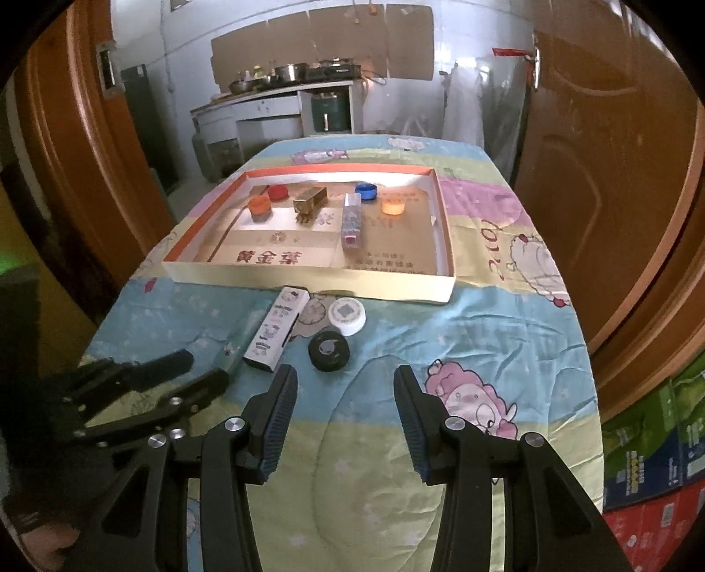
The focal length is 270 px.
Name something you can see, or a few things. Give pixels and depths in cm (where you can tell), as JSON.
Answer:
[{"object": "white cartoon-printed box", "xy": [278, 328], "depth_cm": 21.1}, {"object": "teal box", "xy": [238, 343], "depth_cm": 20.5}, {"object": "gold box", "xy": [311, 200], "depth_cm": 31.5}, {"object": "clear case", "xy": [353, 220]}, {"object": "black cap", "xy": [328, 350], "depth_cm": 19.2}, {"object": "white cap", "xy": [347, 315], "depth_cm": 21.1}]

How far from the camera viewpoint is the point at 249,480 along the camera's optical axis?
63 mm

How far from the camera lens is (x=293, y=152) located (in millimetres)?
528

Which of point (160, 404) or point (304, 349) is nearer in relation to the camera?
point (160, 404)

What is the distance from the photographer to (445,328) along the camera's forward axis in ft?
0.68

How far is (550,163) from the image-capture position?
60.8 cm

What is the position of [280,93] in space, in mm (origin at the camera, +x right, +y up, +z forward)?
(-425, 1301, 1301)

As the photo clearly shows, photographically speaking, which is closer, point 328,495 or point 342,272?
point 328,495

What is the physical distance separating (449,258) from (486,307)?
5.4 cm

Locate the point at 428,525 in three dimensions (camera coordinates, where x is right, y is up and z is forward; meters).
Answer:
(0.049, -0.134, 0.117)

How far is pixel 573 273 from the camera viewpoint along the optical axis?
0.51m

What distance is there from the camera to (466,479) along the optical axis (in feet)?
0.17

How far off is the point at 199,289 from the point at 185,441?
0.23 m

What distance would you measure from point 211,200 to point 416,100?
6.228ft

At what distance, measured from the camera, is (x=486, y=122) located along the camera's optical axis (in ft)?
4.00

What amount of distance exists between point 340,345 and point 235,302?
117mm

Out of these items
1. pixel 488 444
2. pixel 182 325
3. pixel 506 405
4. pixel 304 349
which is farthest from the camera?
pixel 182 325

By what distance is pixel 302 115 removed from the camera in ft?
4.67
